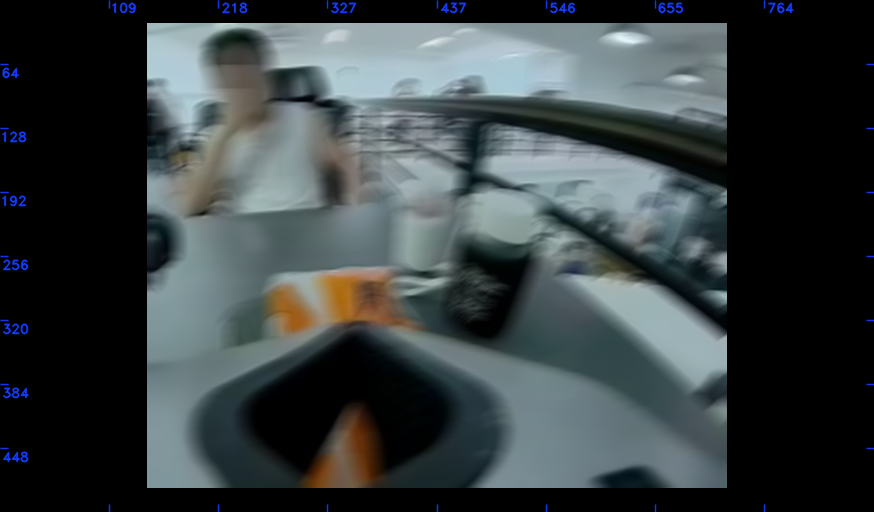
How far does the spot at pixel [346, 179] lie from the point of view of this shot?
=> approx. 29.8in
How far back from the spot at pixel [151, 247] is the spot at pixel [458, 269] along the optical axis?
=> approx. 9.2in
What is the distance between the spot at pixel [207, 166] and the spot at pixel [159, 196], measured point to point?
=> approx. 26.9in
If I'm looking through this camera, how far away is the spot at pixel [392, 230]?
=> approx. 19.5in
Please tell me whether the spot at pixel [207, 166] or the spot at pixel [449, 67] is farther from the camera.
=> the spot at pixel [449, 67]
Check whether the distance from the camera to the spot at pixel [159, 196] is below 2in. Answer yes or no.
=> no
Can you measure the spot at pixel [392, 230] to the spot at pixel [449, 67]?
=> approx. 192.4in
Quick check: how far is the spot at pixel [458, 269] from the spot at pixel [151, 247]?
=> approx. 10.6in
